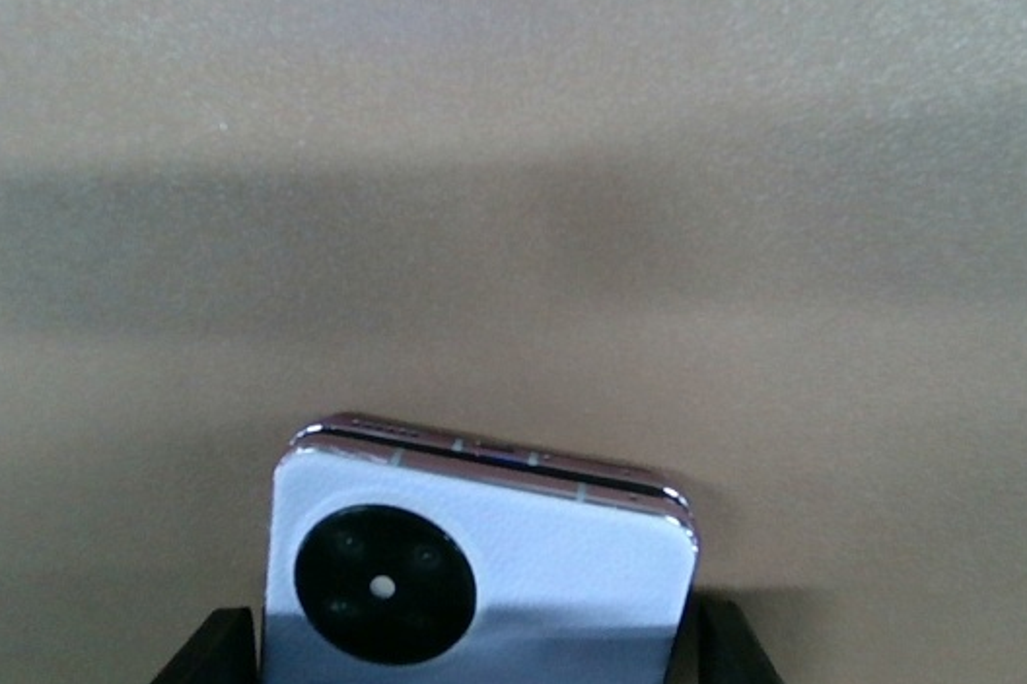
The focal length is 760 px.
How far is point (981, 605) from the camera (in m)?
0.14
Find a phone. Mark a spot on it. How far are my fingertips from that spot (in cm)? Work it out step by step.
Where the fingertips would meet: pixel (478, 618), depth: about 16.4 cm
Phone: pixel (473, 603), depth: about 13.0 cm
Ahead = object depth - fingertip depth = 13.0 - 16.4 = -3.4 cm
Right of the fingertips: about 0.1 cm
Down from the fingertips: about -1.5 cm
Distance = sqrt(ahead^2 + right^2 + down^2) = sqrt((-3.4)^2 + 0.1^2 + (-1.5)^2) = 3.7 cm
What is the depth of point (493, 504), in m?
0.12
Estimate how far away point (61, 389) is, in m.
0.15
